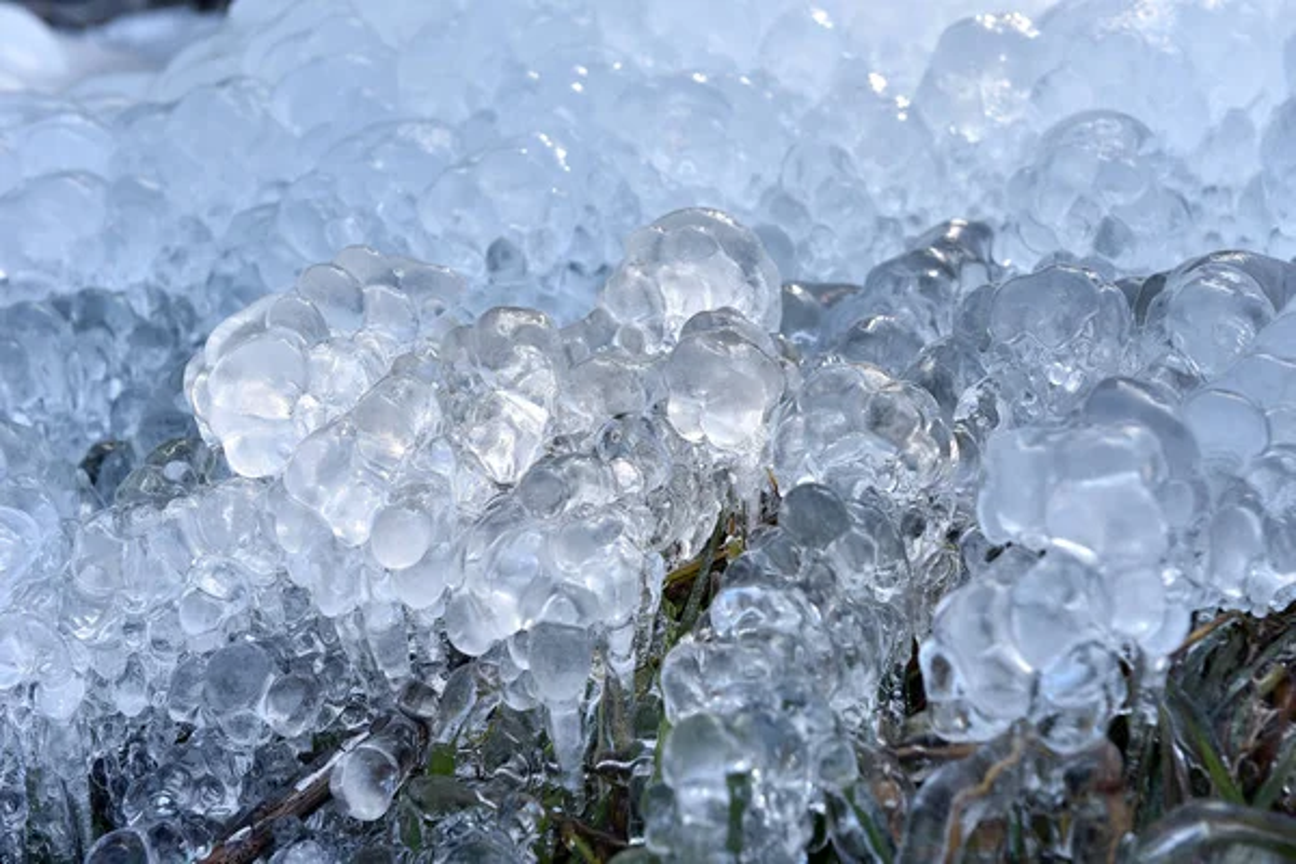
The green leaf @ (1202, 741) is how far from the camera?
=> Maybe 0.37 m.
